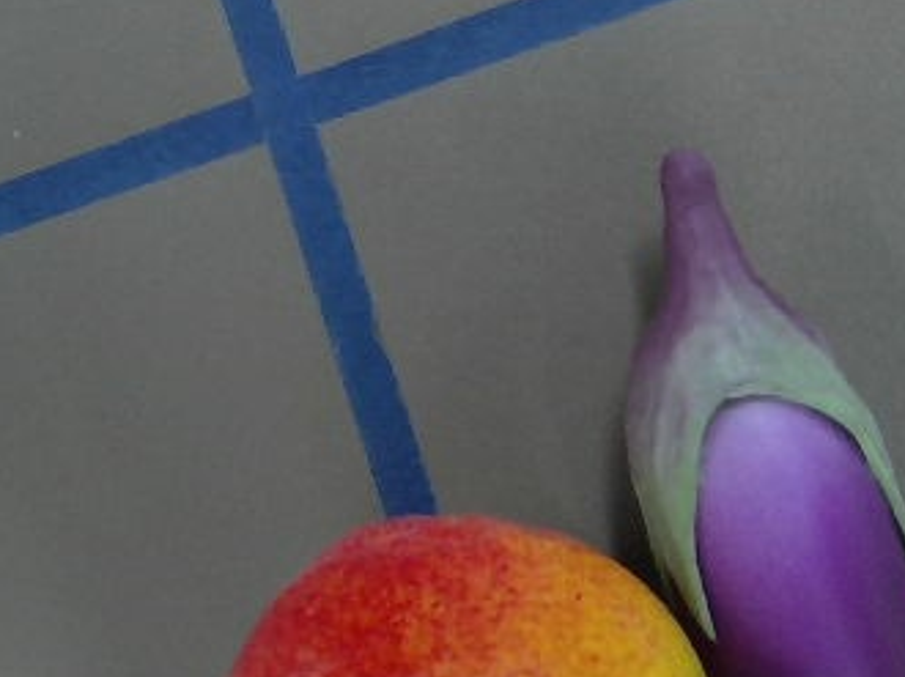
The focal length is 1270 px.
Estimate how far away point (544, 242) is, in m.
0.23
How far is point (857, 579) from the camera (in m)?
0.19
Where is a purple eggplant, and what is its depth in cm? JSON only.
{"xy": [785, 546], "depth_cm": 19.2}
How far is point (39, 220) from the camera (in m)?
0.25
